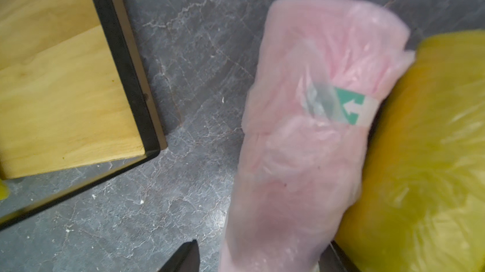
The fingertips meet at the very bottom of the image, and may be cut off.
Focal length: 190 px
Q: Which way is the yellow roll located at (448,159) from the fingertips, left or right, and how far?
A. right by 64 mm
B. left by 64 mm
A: A. right by 64 mm
